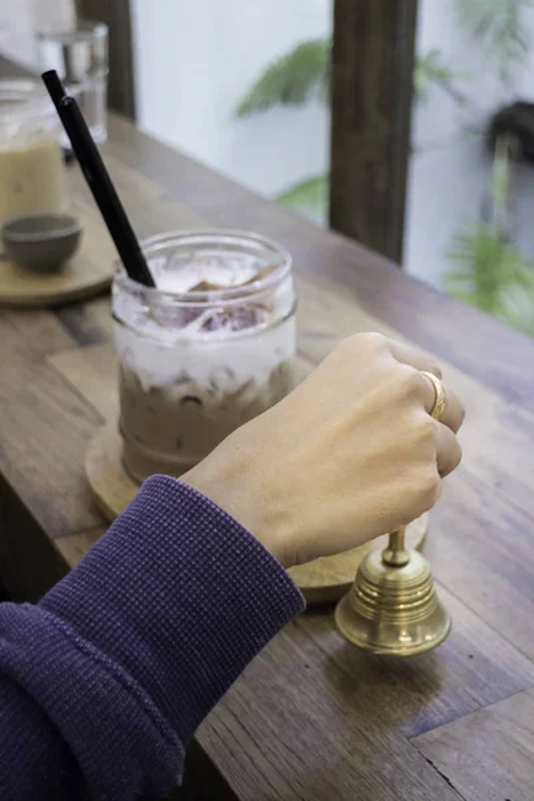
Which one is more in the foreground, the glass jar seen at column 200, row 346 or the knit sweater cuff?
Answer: the knit sweater cuff
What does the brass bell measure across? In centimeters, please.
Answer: 5 centimeters
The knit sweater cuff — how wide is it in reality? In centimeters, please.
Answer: 8 centimeters
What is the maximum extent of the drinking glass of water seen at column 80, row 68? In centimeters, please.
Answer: 10 centimeters
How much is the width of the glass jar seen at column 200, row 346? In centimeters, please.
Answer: 9 centimeters
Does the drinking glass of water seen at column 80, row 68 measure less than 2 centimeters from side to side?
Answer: no
